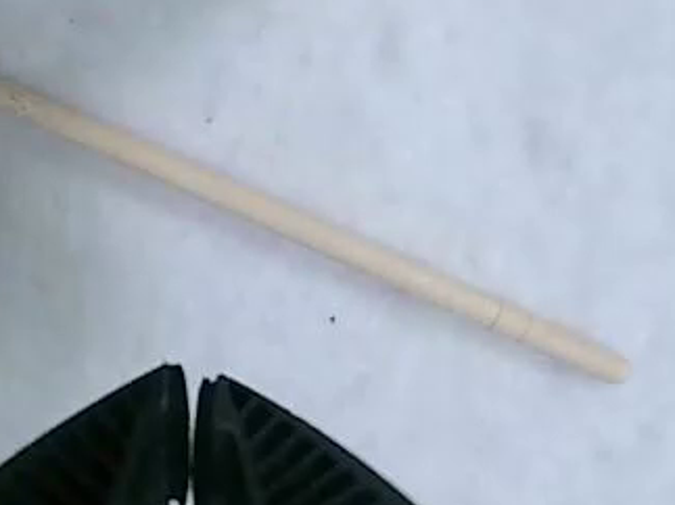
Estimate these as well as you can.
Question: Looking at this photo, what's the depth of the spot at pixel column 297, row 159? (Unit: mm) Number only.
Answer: 170

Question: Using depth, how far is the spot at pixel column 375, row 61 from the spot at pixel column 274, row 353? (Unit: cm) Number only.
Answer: 5.5

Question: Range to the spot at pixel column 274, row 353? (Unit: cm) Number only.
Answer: 17.0

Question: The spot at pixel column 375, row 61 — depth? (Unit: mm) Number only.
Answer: 170

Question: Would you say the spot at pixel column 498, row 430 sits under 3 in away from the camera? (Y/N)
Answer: N

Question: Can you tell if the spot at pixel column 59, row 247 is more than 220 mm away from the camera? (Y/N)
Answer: N

